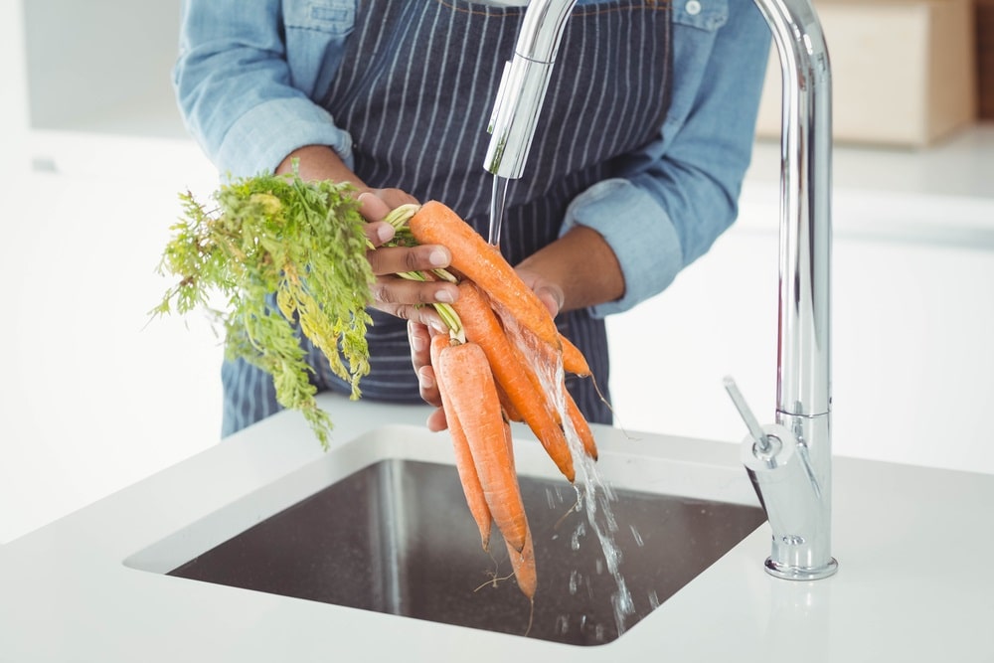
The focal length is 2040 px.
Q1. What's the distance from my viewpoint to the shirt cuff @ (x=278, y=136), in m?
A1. 1.70

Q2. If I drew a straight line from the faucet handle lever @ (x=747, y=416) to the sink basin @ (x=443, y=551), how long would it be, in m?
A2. 0.43

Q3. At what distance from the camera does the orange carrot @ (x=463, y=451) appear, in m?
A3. 1.54

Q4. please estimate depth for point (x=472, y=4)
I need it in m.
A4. 1.77

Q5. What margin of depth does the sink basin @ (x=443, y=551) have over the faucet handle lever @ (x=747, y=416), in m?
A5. 0.35

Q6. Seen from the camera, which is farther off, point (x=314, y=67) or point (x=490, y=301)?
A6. point (x=314, y=67)

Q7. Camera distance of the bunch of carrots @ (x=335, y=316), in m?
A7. 1.42

